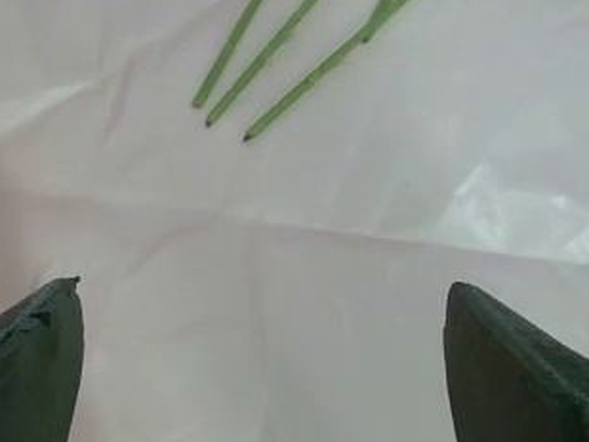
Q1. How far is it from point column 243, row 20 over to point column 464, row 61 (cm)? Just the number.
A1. 11.5

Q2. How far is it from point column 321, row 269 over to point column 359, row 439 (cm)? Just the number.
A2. 7.8

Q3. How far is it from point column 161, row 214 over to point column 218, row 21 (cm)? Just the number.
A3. 10.9

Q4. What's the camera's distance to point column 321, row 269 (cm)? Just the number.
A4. 38.8

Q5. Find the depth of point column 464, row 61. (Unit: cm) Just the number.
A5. 42.0

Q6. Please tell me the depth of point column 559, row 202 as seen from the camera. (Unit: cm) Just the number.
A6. 39.8

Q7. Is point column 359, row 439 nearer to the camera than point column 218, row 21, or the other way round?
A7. point column 359, row 439

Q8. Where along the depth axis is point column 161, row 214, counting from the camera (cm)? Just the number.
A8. 39.6

